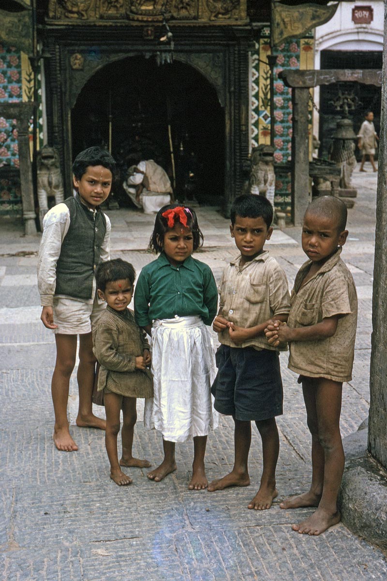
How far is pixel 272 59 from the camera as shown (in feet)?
37.7

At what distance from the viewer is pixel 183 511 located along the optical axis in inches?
137

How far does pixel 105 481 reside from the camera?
149 inches

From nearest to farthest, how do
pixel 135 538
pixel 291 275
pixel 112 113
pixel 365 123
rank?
1. pixel 135 538
2. pixel 291 275
3. pixel 112 113
4. pixel 365 123

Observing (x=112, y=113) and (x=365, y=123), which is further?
(x=365, y=123)

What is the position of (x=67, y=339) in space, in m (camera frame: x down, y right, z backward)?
(0.27, -0.70, -4.30)

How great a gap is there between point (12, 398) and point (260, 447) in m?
1.69

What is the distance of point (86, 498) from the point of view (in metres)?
3.60

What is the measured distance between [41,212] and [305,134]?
3938 mm

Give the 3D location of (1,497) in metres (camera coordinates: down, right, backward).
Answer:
(0.97, -0.91, -3.61)

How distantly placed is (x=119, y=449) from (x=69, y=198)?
1.40m

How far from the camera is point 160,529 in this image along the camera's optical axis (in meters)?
3.32

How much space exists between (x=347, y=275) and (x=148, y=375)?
1137 mm

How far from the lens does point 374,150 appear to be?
21.6 m

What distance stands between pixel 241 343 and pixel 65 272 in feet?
4.02

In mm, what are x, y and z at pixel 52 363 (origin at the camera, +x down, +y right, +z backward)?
(538, -1038, -5621)

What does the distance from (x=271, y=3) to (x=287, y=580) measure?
9507 millimetres

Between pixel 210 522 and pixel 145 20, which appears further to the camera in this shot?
pixel 145 20

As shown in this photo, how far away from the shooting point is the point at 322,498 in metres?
3.32

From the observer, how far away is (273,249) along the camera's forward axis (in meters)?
9.80

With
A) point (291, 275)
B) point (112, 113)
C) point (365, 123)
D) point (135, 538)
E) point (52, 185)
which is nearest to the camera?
point (135, 538)

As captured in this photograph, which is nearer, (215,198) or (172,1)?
(172,1)

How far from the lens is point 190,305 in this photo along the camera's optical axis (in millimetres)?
3650
